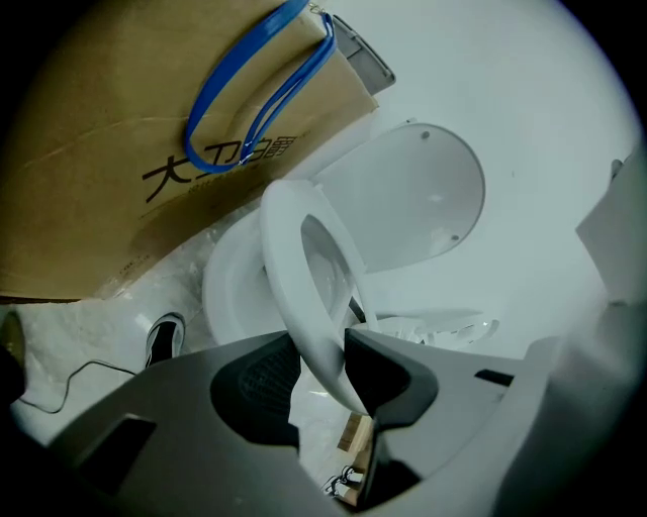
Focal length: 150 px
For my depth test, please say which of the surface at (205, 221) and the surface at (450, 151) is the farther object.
The surface at (205, 221) is further away.

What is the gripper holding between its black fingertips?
A white toilet seat ring

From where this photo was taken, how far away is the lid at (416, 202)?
It's 34.5 centimeters away.

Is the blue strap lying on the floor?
No

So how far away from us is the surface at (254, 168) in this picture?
Maybe 34.7 centimeters.

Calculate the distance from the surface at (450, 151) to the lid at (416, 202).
About 15.0 centimeters apart.

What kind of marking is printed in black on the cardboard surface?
Chinese characters

